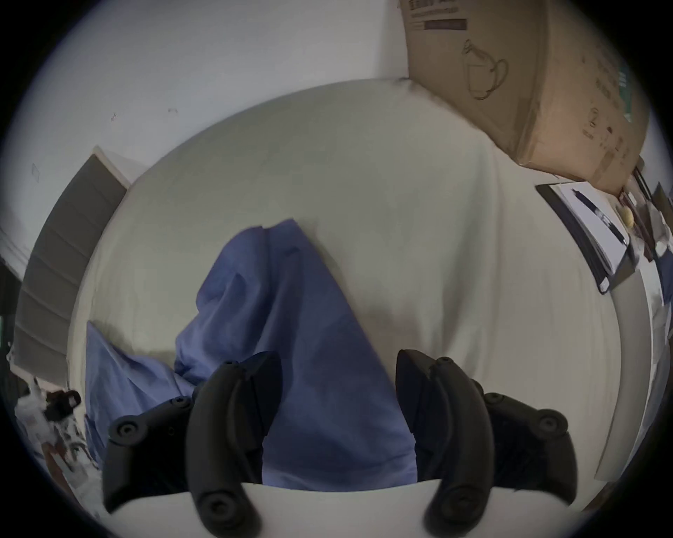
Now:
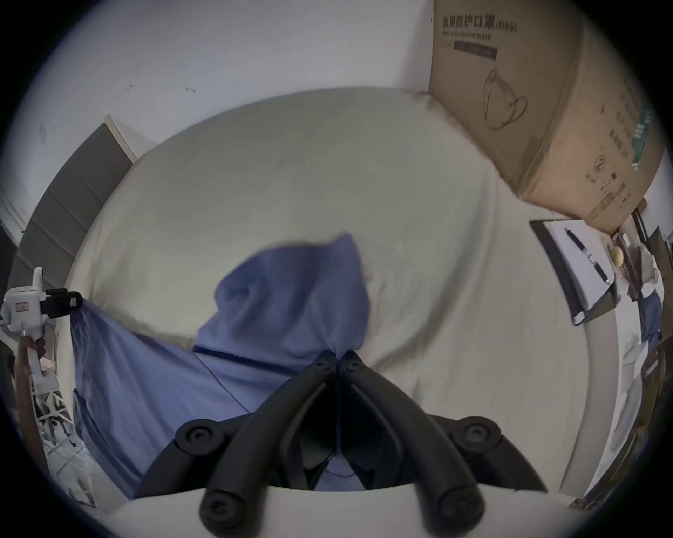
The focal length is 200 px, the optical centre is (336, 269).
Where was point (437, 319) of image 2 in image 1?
[451, 305]
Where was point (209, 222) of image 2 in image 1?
[194, 232]
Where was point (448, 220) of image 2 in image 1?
[448, 193]
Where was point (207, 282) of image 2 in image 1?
[193, 292]
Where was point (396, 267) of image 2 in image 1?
[395, 250]
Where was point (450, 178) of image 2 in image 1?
[443, 151]
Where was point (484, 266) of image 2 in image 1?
[495, 238]
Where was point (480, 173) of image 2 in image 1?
[473, 144]
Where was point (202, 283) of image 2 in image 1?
[188, 295]
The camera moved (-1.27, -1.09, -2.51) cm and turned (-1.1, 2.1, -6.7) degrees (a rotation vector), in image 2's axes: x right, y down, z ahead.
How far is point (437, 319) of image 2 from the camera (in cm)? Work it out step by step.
Match in image 1: (451, 305)
Lens distortion: too large to triangulate
Depth by eye ≈ 15.5 cm
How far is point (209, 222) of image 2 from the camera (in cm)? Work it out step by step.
Match in image 1: (194, 232)
Lens distortion: too large to triangulate
Depth by eye ≈ 23.4 cm
